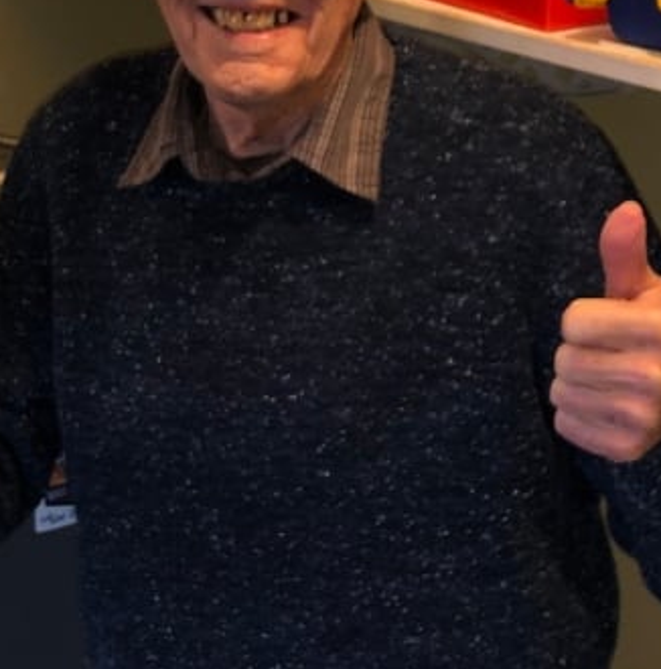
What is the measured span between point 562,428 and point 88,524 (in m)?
0.39

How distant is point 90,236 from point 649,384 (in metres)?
0.43

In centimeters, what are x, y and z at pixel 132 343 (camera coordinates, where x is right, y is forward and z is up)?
(-12, 123, -1)

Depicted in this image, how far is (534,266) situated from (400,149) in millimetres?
104

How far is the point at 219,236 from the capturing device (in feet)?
3.99

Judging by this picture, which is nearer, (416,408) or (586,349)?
(586,349)

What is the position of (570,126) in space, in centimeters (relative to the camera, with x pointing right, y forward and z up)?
(14, 120, 12)

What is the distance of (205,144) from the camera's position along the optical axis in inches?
48.9

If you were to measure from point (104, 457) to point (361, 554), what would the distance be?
0.18 metres

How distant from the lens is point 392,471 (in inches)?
46.5

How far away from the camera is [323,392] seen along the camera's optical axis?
46.6 inches

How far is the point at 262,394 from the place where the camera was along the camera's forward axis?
3.92 ft

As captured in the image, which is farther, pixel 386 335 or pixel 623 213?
pixel 386 335

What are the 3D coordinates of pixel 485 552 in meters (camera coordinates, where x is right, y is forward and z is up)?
(0.09, 1.19, -0.13)

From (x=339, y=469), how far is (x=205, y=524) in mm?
95

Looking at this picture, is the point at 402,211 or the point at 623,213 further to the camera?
the point at 402,211

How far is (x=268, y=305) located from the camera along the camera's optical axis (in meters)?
1.20

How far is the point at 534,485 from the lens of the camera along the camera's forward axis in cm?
120

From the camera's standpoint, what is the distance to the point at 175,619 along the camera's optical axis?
4.07ft

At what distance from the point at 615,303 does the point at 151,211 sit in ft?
1.21

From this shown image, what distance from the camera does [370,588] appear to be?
119 cm
